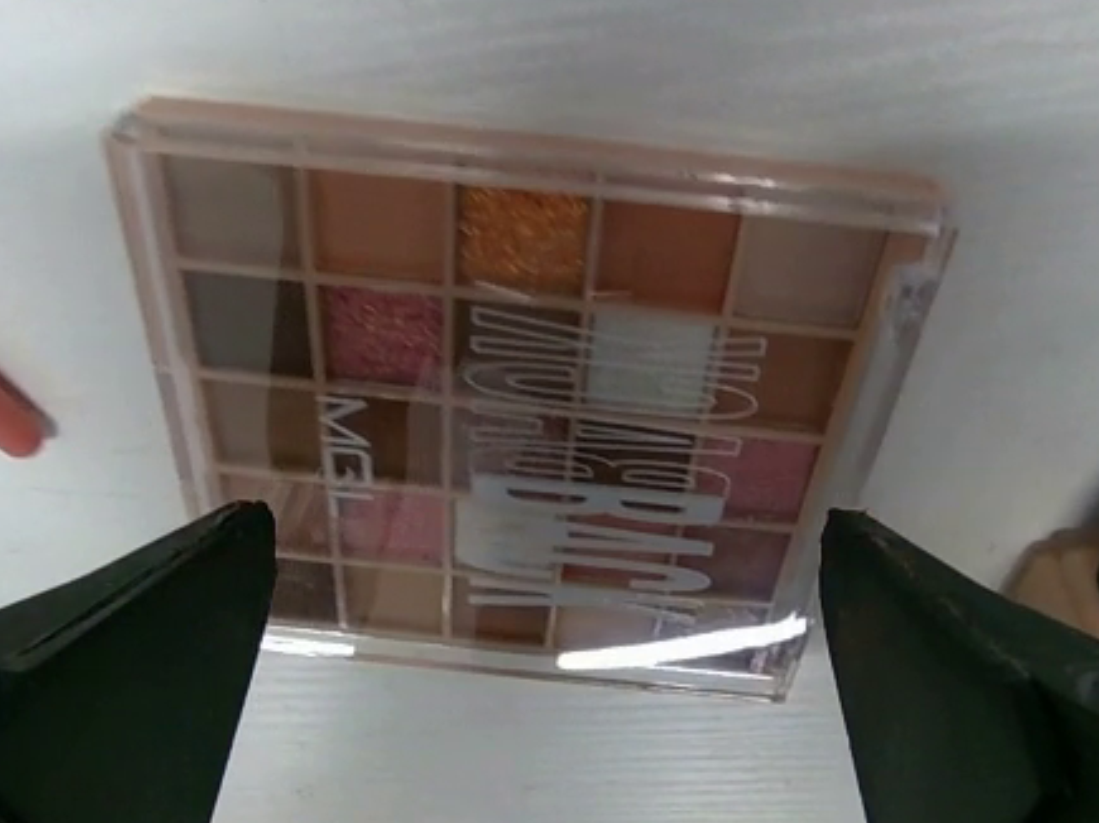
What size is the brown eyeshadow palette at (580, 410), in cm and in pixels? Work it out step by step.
Real size ≈ 11.0 cm
Edges: (157, 368), (876, 440)
Size in the image = √((876 − 157)² + (440 − 368)²) = 723 px
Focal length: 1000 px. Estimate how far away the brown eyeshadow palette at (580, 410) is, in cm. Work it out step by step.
Depth = focal length × real size ÷ size in the image = 1000 × 11.0 ÷ 723 = 15.2 cm
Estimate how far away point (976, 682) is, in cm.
8.9
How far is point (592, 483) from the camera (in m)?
0.157
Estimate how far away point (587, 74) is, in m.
0.122
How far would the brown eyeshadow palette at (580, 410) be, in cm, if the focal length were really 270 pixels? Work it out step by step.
Depth = focal length × real size ÷ size in the image = 270 × 11.0 ÷ 723 = 4.1 cm
